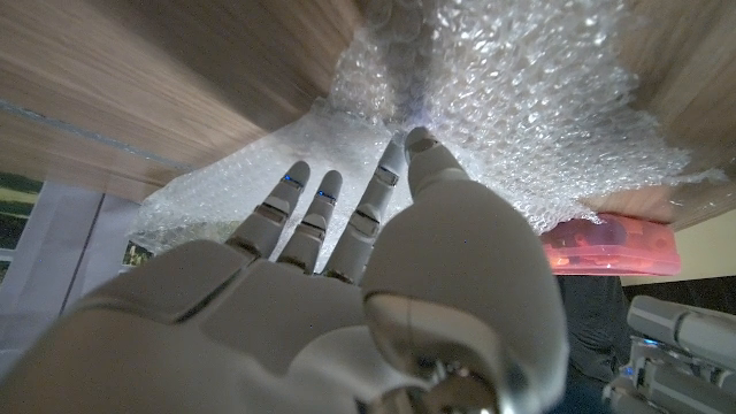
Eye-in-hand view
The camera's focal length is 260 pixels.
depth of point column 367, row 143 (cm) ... 15.5
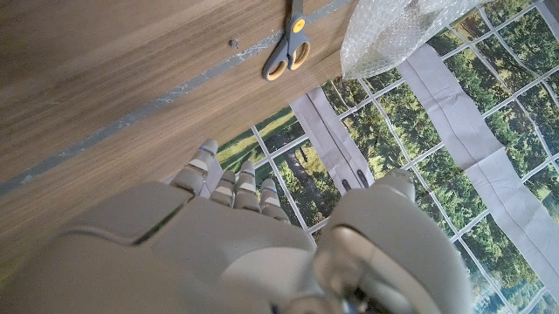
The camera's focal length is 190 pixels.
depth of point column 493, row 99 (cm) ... 57.7
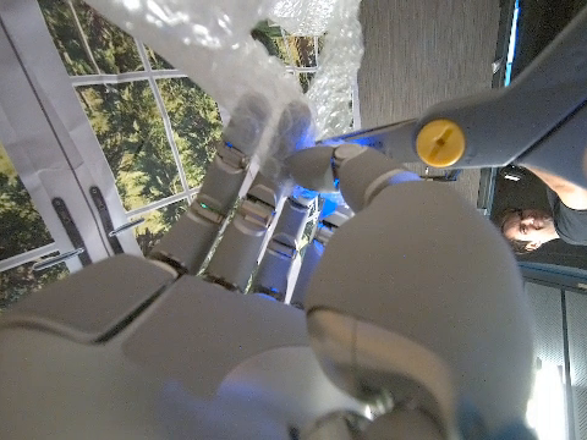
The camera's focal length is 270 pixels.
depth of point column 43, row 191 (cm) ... 40.1
